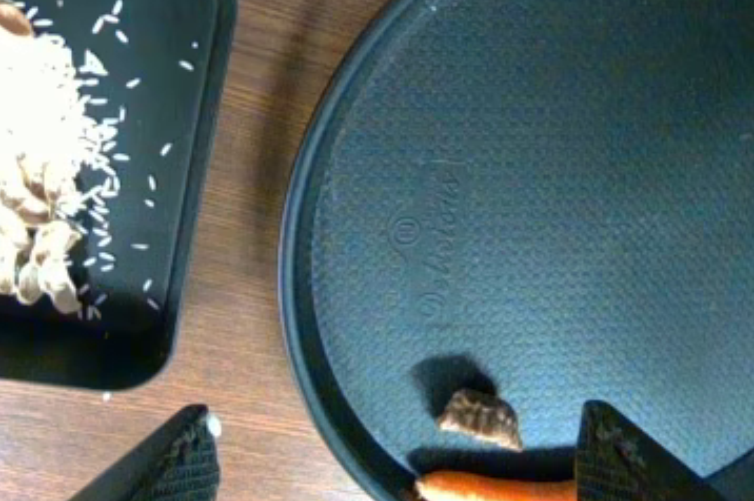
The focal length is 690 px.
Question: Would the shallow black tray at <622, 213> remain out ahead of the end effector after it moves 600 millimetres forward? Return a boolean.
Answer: false

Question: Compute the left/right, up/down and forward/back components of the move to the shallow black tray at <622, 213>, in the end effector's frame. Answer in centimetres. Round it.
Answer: 11 centimetres right, 9 centimetres down, 24 centimetres forward

